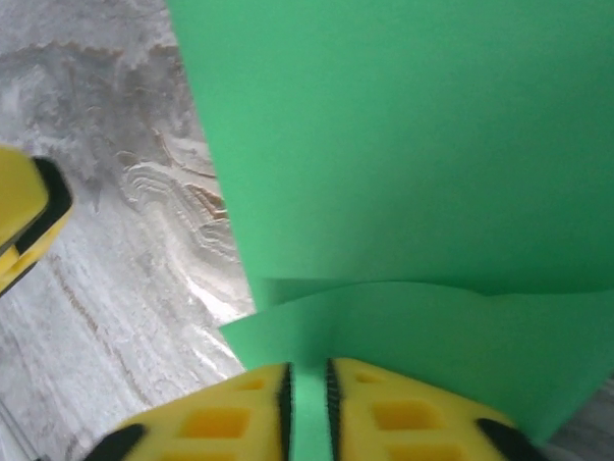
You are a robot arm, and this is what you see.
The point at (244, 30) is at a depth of 9 cm.
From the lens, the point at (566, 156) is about 6 cm away.
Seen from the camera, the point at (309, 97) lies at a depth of 9 cm.
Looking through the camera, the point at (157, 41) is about 12 cm away.
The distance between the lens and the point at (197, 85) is 11 cm.
